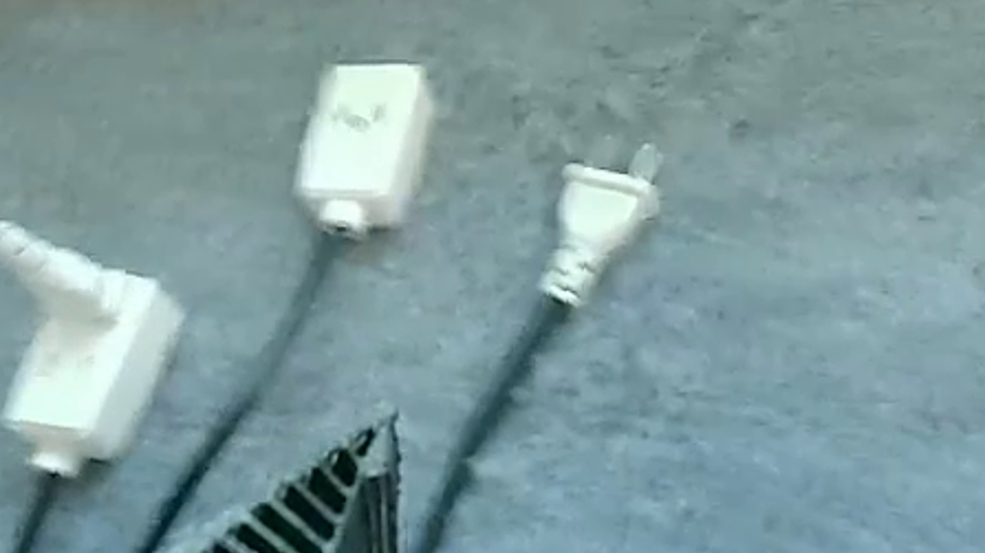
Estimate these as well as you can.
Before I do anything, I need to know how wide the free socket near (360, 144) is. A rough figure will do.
3 centimeters.
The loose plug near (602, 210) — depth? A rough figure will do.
26 centimeters.
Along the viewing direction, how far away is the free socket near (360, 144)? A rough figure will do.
28 centimeters.
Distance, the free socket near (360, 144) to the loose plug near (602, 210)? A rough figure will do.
7 centimeters.
